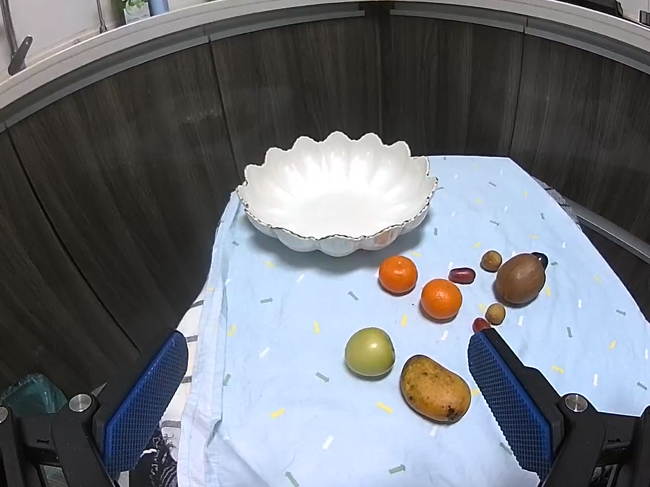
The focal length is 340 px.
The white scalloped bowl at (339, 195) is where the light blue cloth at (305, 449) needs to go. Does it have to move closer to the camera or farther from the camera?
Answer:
farther
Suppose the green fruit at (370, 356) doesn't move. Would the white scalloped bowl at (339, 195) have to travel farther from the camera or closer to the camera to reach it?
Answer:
closer
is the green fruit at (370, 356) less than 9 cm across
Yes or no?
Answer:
Yes
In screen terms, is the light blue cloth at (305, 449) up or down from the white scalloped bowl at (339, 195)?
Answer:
down
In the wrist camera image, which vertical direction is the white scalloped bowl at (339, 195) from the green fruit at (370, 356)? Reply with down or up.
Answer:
up
